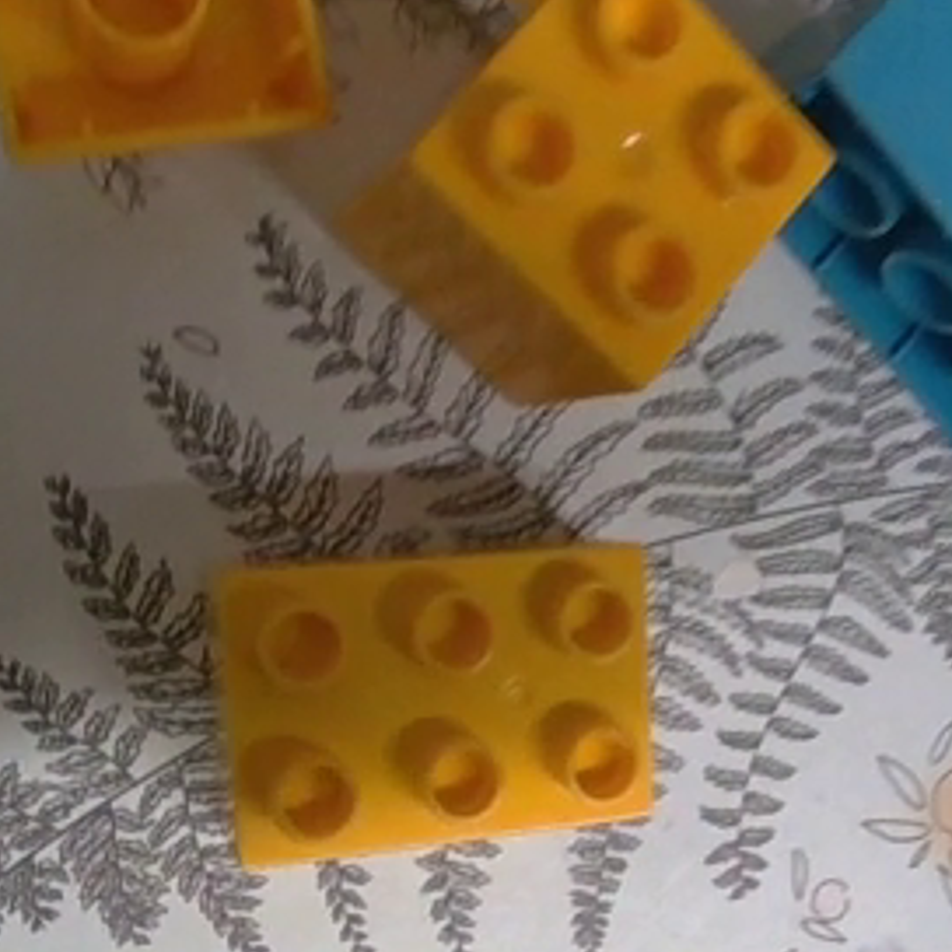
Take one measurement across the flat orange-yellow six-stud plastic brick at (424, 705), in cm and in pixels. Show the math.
Real span: about 4.8 cm
Edges: (222, 719), (652, 690)
Apparent span = sqrt((652 - 222)^2 + (719 - 690)^2) = 431 px
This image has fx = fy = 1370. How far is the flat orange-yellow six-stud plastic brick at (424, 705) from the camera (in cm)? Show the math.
Distance from the camera = focal length * real span / apparent span = 1370 * 4.8 / 431 = 15.3 cm
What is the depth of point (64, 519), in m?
0.15
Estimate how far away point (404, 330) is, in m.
0.16
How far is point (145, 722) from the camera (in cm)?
15.8
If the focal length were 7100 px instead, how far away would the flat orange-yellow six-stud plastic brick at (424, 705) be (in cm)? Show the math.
Distance from the camera = focal length * real span / apparent span = 7100 * 4.8 / 431 = 79.1 cm
